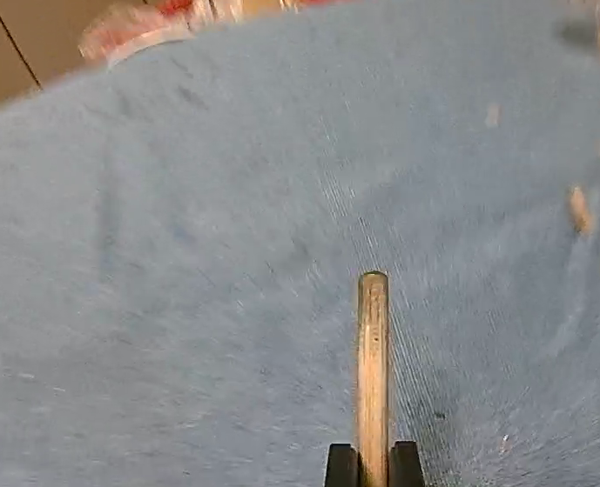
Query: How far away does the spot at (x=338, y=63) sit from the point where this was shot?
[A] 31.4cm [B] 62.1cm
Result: [A]
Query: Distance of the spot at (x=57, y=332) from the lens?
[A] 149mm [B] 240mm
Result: [B]
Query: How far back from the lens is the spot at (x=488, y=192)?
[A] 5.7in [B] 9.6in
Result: [B]
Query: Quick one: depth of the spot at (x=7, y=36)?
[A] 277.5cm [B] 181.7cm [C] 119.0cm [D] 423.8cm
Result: [C]
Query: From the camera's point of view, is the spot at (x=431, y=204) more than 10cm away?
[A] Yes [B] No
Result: [A]
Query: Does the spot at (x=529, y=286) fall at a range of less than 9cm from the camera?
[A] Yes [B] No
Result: [B]
